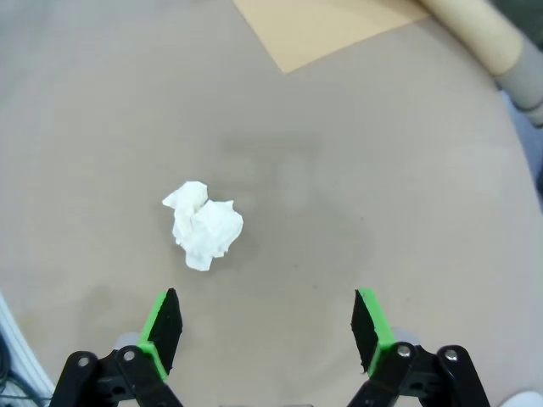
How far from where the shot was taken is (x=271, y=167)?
0.805ft

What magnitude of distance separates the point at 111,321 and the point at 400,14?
0.404m

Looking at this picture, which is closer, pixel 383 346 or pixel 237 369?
pixel 383 346

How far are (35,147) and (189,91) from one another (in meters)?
0.168

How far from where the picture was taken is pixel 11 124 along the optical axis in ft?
0.763

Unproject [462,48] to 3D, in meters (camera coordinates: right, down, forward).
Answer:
(0.199, -0.169, 0.246)

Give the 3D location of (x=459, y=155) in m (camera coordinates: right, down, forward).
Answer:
(0.177, -0.052, 0.251)

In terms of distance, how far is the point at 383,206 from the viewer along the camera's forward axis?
25.0 cm

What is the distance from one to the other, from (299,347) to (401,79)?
0.844 feet

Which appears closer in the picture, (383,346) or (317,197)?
(383,346)

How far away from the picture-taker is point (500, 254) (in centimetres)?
25.8

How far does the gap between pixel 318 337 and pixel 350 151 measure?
0.532 ft

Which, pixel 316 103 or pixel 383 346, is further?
pixel 316 103

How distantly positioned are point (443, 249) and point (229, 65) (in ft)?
0.825

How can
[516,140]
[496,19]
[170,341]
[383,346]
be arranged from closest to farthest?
1. [383,346]
2. [170,341]
3. [496,19]
4. [516,140]

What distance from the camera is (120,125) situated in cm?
23.9

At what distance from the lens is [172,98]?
0.786ft

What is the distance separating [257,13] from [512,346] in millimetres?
459

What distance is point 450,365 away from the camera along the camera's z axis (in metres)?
0.077

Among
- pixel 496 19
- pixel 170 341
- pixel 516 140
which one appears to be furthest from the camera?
pixel 516 140

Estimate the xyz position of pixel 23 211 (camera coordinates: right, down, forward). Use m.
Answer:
(-0.249, 0.001, 0.238)

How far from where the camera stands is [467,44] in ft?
0.789

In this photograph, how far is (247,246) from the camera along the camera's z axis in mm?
247
